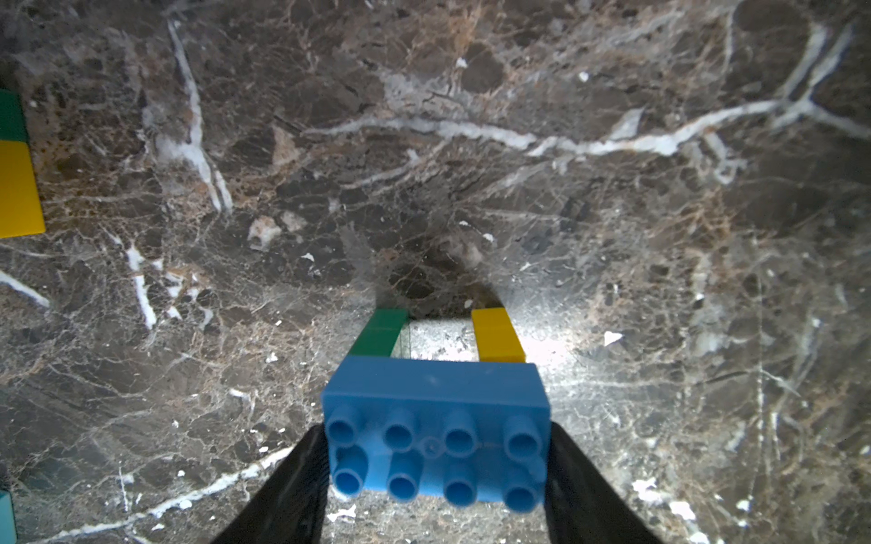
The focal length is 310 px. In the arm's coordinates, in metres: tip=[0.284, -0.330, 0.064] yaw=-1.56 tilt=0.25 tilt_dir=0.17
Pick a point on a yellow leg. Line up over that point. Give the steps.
Yellow leg: pixel (500, 348)
Going straight down, the gripper lands at: (428, 436)
Offset right in the image ≈ 0.025 m
Offset up in the image ≈ 0.019 m
Image right, in the arm's axes = (cos(yaw), sin(yaw)) = (cos(-1.56), sin(-1.56)) = (0.011, -1.000)
Image up, in the arm's axes = (-sin(yaw), cos(yaw)) = (1.000, 0.011)
Move = offset right × image right + offset up × image up = 0.025 × (0.011, -1.000) + 0.019 × (1.000, 0.011) = (0.019, -0.025) m
New position = tip + move = (0.284, -0.330) + (0.019, -0.025) = (0.303, -0.355) m
Length of the move = √(0.019² + (-0.025)²) = 0.031 m
Lined up before moving (within 0.02 m)? 0.031 ≥ 0.02, so no
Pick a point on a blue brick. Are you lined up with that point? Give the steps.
Blue brick: pixel (437, 427)
Going straight down, the gripper lands at: (428, 436)
Offset right in the image ≈ 0.002 m
Offset up in the image ≈ 0.012 m
Image right, in the arm's axes = (cos(yaw), sin(yaw)) = (cos(-1.56), sin(-1.56)) = (0.011, -1.000)
Image up, in the arm's axes = (-sin(yaw), cos(yaw)) = (1.000, 0.011)
Move = offset right × image right + offset up × image up = 0.002 × (0.011, -1.000) + 0.012 × (1.000, 0.011) = (0.012, -0.002) m
New position = tip + move = (0.284, -0.330) + (0.012, -0.002) = (0.296, -0.332) m
Length of the move = √(0.012² + (-0.002)²) = 0.012 m
Lined up (within 0.02 m)? 0.012 < 0.02, so yes
